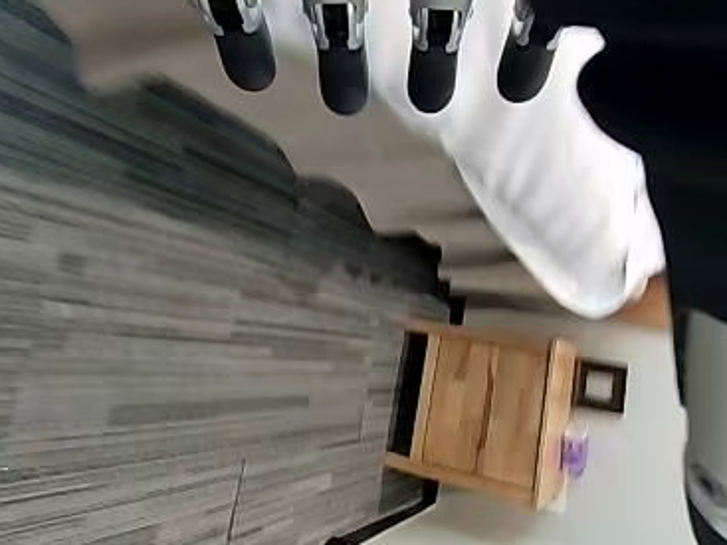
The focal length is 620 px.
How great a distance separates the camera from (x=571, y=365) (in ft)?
4.43

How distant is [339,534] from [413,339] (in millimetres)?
393

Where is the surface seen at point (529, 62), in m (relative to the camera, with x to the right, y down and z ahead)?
(0.040, -0.050, 0.142)

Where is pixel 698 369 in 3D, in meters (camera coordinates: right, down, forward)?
(0.038, 0.011, 0.068)

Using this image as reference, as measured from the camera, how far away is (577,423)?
4.614 ft

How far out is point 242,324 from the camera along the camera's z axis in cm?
92.2

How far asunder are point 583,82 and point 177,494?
905 mm

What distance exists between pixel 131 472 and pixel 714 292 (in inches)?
33.22

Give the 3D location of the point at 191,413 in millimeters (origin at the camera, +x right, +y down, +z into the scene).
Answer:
(-226, 185, 871)

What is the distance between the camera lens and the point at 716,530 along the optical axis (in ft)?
0.26

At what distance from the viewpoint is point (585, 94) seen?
0.06m

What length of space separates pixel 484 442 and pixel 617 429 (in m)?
0.34

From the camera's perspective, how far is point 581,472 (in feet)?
4.53

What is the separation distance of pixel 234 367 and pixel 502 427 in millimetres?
592

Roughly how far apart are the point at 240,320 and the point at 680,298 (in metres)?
0.88

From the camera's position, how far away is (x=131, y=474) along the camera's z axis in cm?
80.8

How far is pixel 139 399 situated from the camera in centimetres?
80.0

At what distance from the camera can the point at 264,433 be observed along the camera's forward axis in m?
0.98
